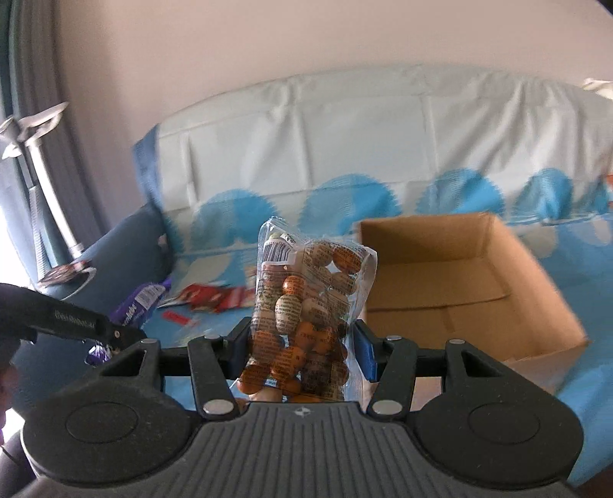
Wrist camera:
How far does the point at (394,102) lie from the point of view of this shot? Answer: 0.615 m
How much greater is the camera distance to the point at (366,136) than to the point at (321,395)? Answer: 0.538 m
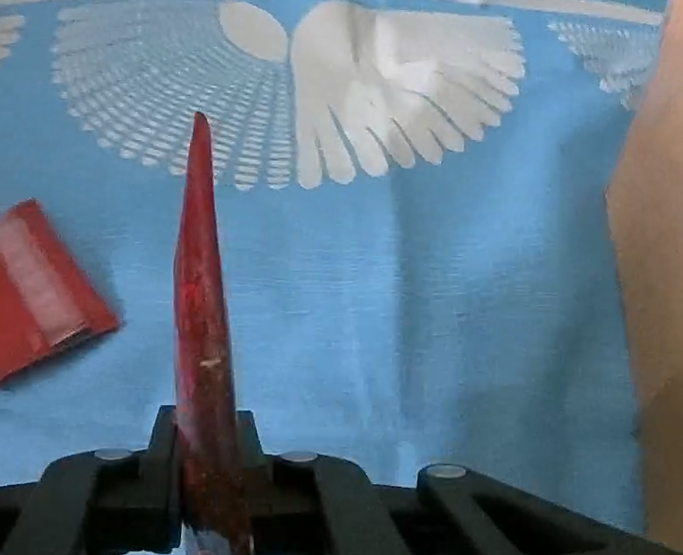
How far does the point at (280,409) lie from the point of view of this shot? Answer: 0.219 m
How much greater is the camera distance to the point at (578,136) than to the point at (123,500)? Answer: 0.224 m
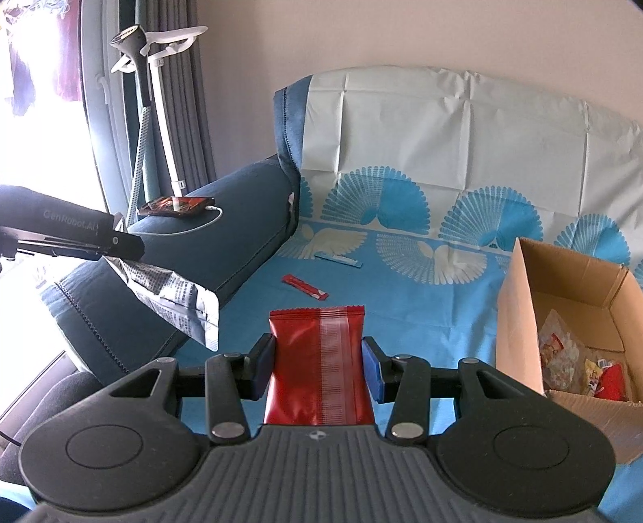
How far does the point at (498,308) lie from the point of view of this shot? Answer: 0.503 m
How much greater is the camera distance to the point at (462,178) than to the point at (342,406)? Answer: 0.546 m
